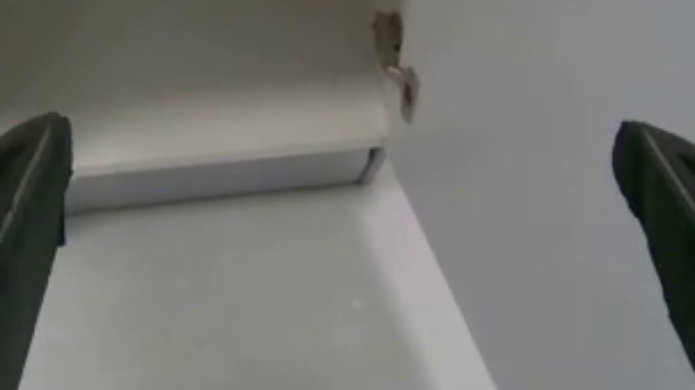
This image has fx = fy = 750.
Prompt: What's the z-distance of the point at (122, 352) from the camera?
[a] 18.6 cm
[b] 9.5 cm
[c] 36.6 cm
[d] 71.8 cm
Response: [d]

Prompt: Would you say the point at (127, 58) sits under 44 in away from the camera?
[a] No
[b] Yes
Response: [b]

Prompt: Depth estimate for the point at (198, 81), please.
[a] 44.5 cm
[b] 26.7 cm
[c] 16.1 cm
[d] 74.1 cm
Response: [d]

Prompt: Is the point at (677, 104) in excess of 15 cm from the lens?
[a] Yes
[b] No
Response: [a]

